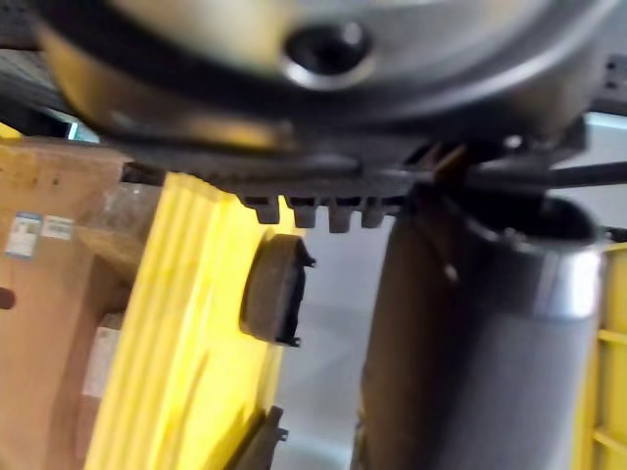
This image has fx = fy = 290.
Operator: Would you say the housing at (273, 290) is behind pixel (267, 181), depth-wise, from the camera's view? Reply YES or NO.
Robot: YES
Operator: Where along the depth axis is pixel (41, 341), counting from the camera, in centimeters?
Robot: Estimated at 40.3 centimeters.
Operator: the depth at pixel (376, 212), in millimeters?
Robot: 106 millimeters.
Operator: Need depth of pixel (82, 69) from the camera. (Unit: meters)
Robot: 0.041 meters from the camera.
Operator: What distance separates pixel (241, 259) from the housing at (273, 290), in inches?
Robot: Estimated: 2.0 inches.
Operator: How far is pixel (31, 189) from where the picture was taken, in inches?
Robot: Looks like 16.4 inches.
